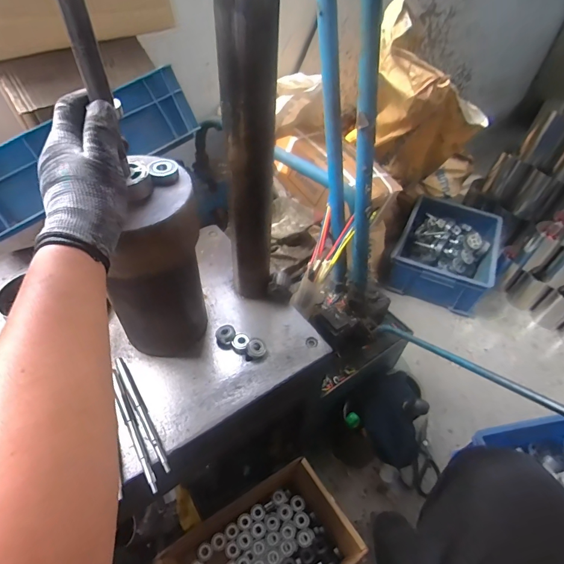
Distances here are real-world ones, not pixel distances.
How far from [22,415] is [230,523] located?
696mm

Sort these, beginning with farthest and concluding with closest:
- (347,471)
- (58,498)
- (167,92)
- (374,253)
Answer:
(374,253), (347,471), (167,92), (58,498)

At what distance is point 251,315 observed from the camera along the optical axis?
0.603 metres

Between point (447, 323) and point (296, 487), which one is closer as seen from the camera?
point (296, 487)

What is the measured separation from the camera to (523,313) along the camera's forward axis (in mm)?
1196

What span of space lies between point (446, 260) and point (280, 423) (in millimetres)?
833

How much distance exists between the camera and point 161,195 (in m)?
0.404

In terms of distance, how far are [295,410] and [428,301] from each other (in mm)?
684

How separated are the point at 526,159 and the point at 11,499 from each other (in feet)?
4.792

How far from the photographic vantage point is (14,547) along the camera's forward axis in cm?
14.2

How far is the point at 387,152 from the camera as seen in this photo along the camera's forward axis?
46.82 inches

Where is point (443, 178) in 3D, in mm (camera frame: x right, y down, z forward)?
(590, -376, 1386)

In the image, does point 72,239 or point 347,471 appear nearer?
point 72,239

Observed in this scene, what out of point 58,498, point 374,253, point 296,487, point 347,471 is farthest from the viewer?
point 374,253

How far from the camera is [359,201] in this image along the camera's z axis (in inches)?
22.84

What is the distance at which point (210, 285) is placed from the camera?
2.135 ft

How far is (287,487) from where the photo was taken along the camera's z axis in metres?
0.760

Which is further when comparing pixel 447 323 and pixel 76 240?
pixel 447 323

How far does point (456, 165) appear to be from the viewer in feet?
4.518

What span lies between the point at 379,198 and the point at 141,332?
799 millimetres

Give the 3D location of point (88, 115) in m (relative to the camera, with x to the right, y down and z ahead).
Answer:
(-0.170, -0.144, 0.317)

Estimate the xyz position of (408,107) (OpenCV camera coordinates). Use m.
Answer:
(0.317, -0.439, 0.963)

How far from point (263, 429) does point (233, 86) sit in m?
0.599
